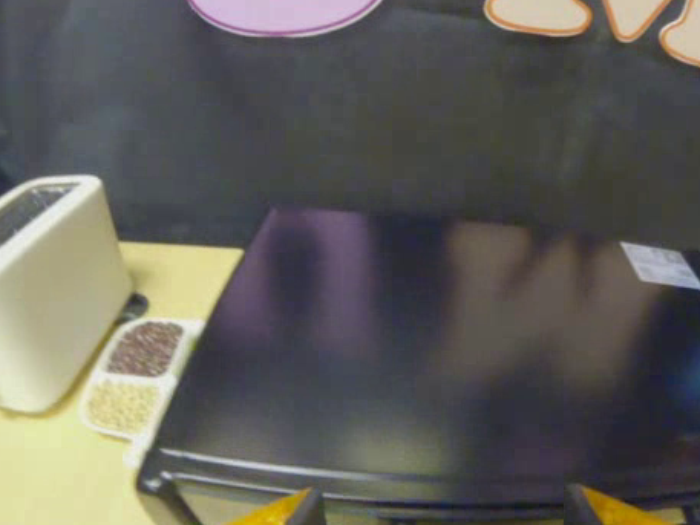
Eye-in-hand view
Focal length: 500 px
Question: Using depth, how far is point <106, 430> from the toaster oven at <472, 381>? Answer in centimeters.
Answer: 32.8 cm

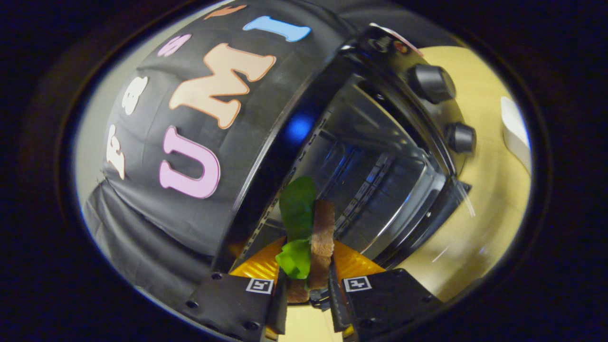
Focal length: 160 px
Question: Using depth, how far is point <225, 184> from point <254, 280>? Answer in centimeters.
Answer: 58.9 cm

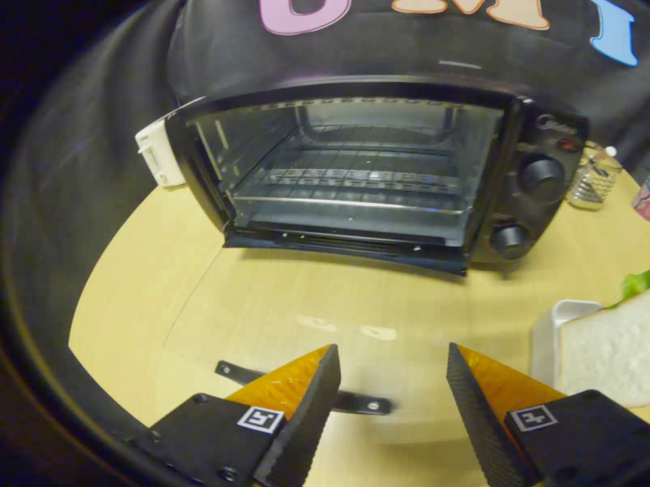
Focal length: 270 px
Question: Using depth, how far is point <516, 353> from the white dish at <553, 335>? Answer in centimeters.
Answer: 4.4 cm

